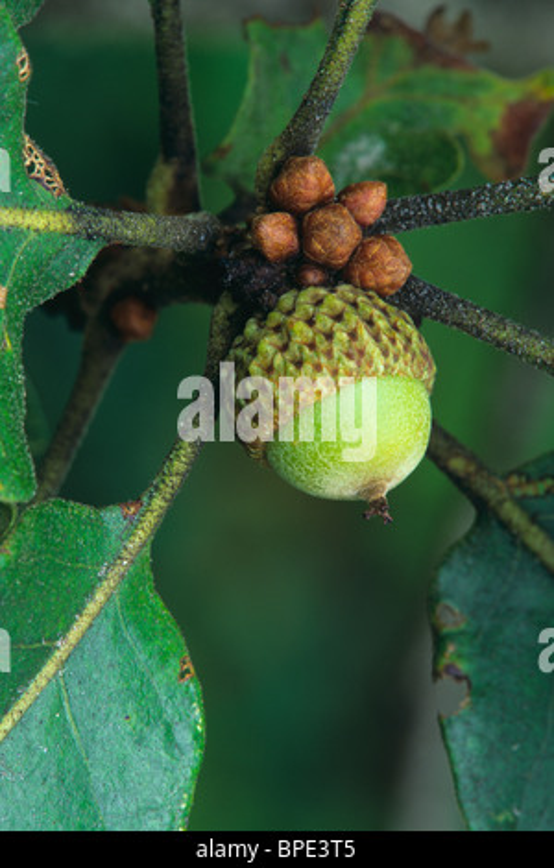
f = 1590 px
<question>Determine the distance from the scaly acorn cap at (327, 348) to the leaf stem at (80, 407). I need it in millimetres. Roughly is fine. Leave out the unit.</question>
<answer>30</answer>
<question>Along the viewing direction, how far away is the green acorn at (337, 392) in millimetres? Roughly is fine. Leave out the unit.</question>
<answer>114</answer>
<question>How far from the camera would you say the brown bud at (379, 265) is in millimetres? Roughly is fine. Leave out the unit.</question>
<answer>119</answer>
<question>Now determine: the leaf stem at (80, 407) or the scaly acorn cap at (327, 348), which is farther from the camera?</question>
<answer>leaf stem</answer>
